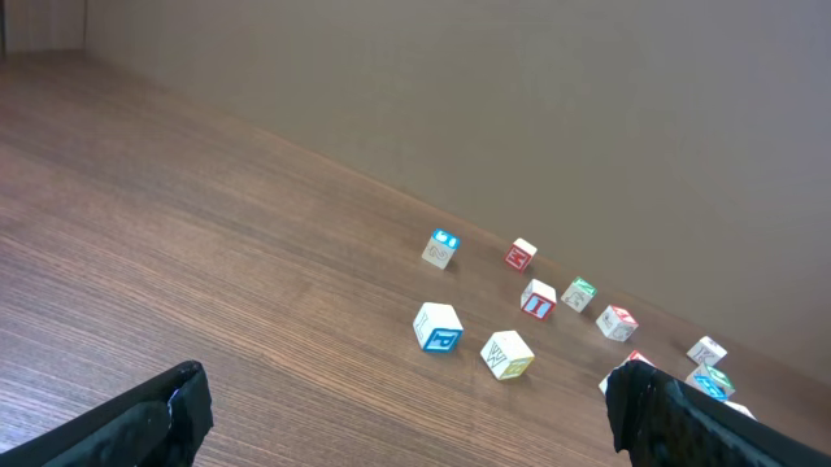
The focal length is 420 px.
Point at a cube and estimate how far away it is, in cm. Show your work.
Pixel: (507, 352)
Edge pixels: (489, 368), (523, 341)
Size in pixels = √((523 − 489)² + (368 − 341)²) = 43 px
True size ≈ 3.8 cm
Depth = focal length × true size / size in pixels = 420 × 3.8 / 43 = 37.1 cm
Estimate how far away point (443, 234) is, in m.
0.496
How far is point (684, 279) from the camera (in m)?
0.636
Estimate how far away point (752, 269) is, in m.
0.614
